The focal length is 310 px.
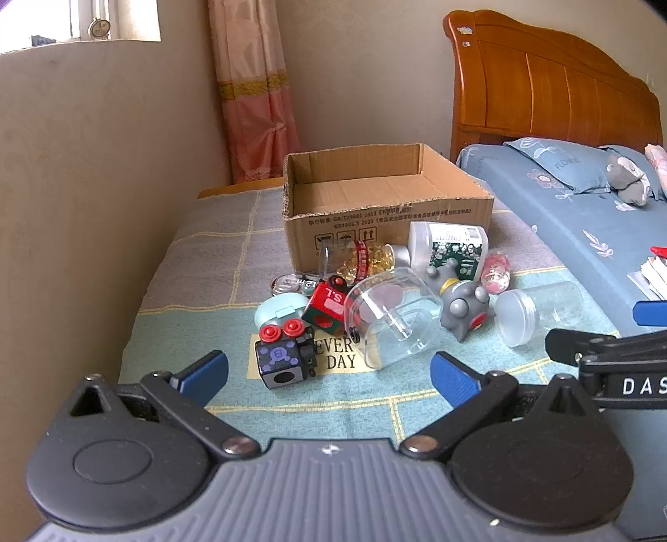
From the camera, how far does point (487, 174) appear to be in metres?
0.946

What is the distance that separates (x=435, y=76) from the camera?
3.577 feet

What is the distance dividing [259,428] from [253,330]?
0.357ft

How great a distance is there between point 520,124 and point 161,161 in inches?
52.64

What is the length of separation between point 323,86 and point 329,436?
1284 mm

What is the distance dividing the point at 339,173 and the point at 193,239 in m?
0.277

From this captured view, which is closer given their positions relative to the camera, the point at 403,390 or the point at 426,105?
the point at 403,390

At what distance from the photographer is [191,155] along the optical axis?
673 millimetres

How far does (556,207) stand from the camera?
2.269 feet

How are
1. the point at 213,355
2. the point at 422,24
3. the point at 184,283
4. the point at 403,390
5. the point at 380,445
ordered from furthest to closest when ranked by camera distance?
the point at 422,24, the point at 184,283, the point at 403,390, the point at 213,355, the point at 380,445

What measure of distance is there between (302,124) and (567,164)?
107.5cm

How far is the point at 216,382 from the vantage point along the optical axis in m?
0.130

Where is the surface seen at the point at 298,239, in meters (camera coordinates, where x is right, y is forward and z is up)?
(-0.034, 0.330, 0.043)

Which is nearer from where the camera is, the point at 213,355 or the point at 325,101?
the point at 213,355

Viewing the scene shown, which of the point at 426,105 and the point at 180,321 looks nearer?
the point at 180,321

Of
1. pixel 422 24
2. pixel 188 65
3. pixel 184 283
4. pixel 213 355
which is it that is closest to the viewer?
pixel 213 355

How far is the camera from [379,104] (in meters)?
1.174

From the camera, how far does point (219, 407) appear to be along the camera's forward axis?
23.6 cm

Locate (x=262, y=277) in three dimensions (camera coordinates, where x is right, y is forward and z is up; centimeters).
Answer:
(-8.2, 36.8, 0.3)

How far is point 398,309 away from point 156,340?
0.833 feet

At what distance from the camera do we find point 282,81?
2.873 ft

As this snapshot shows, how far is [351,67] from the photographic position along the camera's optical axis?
1.065 metres

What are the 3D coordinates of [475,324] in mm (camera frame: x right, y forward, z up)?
(136, 266, -41)
